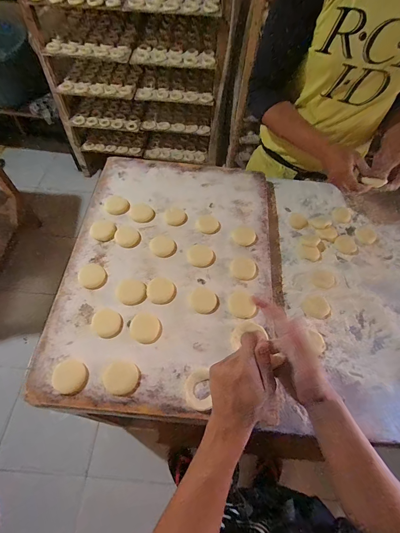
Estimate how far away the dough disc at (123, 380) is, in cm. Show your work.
Edge pixels: (101, 377), (140, 377)
True span ≈ 6.6 cm
Span in the image = 140 - 101 = 39 px
Focal length ≈ 280 px
Distance = focal length · true span / span in the image = 280 · 6.6 / 39 = 47.4 cm
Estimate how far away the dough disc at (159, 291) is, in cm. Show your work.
Edge pixels: (146, 291), (176, 291)
True span ≈ 6.0 cm
Span in the image = 176 - 146 = 30 px
Distance = focal length · true span / span in the image = 280 · 6.0 / 30 = 56.0 cm
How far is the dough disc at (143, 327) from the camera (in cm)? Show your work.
Edge pixels: (129, 329), (162, 329)
True span ≈ 6.1 cm
Span in the image = 162 - 129 = 33 px
Distance = focal length · true span / span in the image = 280 · 6.1 / 33 = 51.8 cm
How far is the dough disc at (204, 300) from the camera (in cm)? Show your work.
Edge pixels: (189, 300), (218, 300)
True span ≈ 5.8 cm
Span in the image = 218 - 189 = 29 px
Distance = focal length · true span / span in the image = 280 · 5.8 / 29 = 56.0 cm
